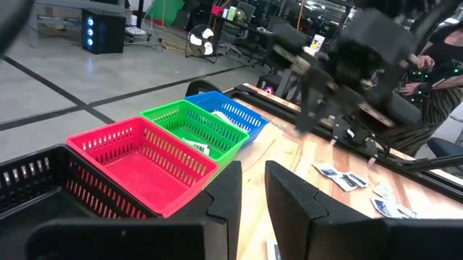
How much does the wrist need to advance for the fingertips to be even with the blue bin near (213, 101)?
About 441 millimeters.

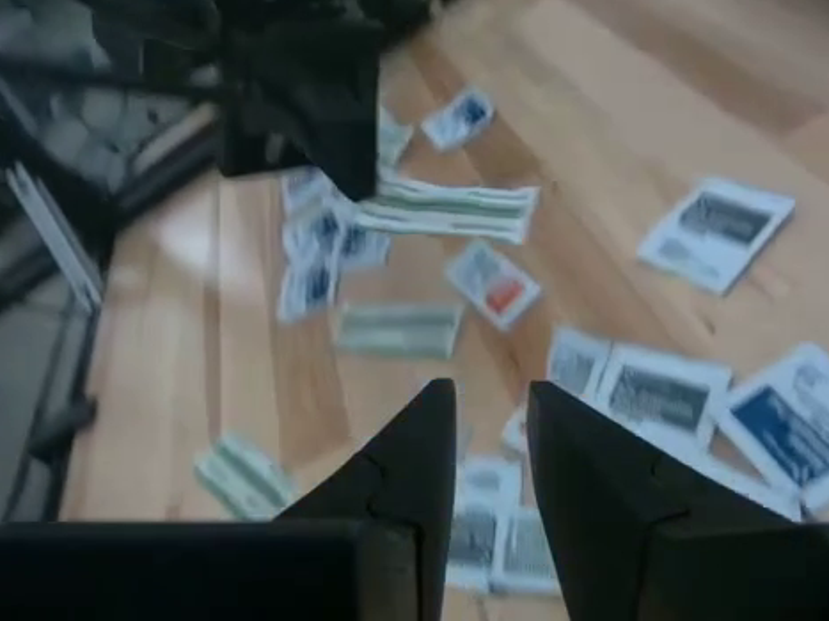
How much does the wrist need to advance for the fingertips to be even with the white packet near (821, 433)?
About 81 millimeters.

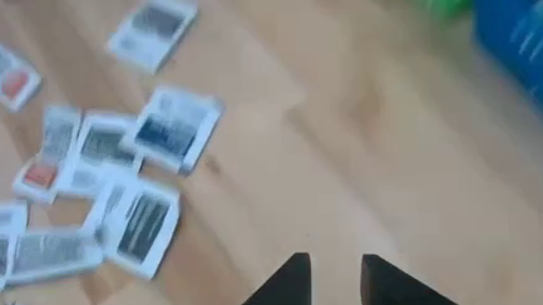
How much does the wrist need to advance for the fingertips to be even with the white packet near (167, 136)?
About 158 millimeters.

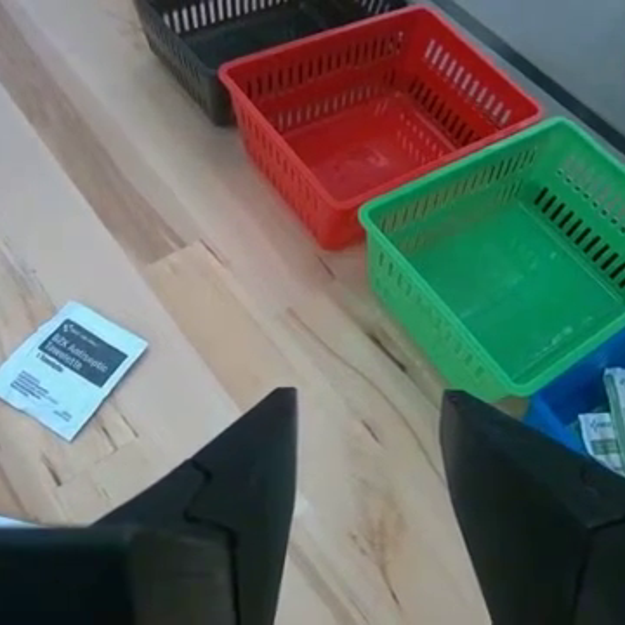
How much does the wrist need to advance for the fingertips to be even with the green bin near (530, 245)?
About 237 millimeters.

